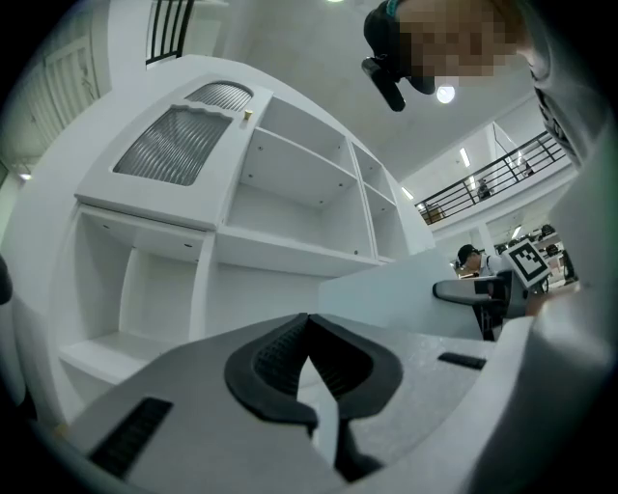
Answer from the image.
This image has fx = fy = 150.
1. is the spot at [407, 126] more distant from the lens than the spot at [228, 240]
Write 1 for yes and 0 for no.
1
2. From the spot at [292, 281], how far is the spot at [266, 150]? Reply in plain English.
Best guess: 0.445 meters.
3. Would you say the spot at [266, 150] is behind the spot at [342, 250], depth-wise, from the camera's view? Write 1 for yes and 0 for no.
0
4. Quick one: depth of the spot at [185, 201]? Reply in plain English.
It's roughly 0.180 meters from the lens.
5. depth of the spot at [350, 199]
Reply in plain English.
Around 0.524 meters.
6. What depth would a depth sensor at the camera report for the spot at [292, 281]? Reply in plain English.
Somewhere near 0.521 meters.
